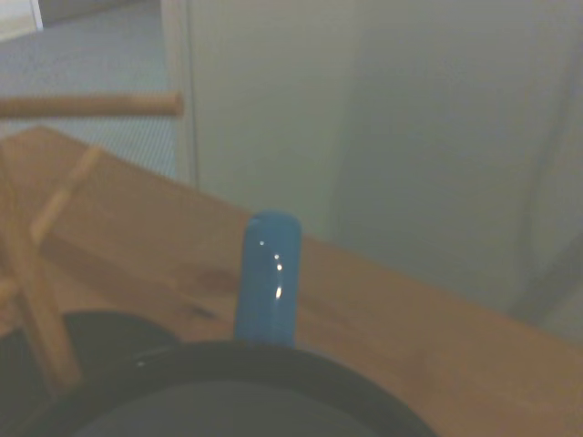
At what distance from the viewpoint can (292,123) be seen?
73.9 cm

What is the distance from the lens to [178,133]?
87.3 cm

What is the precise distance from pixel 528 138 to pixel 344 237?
0.937 ft

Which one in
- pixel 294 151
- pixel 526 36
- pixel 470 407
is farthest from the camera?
pixel 294 151

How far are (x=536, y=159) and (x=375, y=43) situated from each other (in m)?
0.21

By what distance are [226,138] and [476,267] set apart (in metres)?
0.39

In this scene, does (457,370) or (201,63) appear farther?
(201,63)

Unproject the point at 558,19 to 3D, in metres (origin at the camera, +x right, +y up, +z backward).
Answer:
(0.247, 0.186, -0.520)

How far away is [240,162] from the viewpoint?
2.724 feet

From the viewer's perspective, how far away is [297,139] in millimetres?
748

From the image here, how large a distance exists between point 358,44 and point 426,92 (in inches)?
3.74

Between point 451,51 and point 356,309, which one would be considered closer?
point 356,309

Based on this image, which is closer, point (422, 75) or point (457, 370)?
point (457, 370)

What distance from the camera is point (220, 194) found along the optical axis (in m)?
0.89

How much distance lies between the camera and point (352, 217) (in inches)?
29.92

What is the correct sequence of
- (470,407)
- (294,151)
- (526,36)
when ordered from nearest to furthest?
1. (470,407)
2. (526,36)
3. (294,151)

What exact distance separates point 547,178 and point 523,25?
160mm

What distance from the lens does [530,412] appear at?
0.37m

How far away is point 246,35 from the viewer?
0.71 metres

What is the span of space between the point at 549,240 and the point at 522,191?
0.210 ft

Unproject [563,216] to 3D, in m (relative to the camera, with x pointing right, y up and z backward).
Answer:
(0.291, 0.006, -0.602)

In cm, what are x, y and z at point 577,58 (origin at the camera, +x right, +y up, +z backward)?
(26.8, 15.2, -52.6)

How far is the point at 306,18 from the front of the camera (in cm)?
65.6
